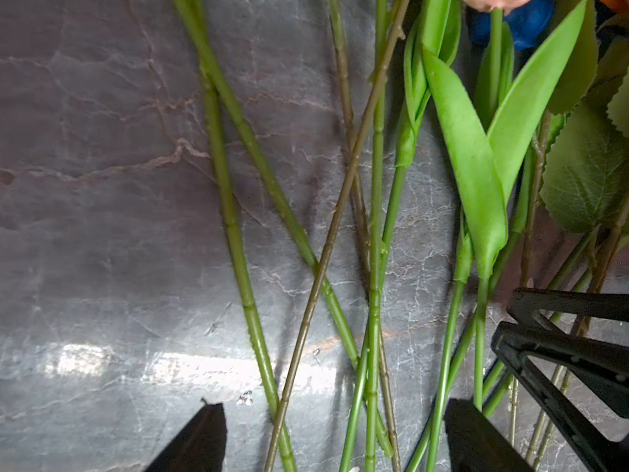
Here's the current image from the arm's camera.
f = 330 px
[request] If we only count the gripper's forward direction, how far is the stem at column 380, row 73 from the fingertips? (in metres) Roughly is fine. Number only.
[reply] 0.09
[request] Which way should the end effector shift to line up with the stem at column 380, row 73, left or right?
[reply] right
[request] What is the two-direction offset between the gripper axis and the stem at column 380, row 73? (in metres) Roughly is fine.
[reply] right: 0.02, up: 0.08
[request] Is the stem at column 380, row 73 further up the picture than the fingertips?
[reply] yes
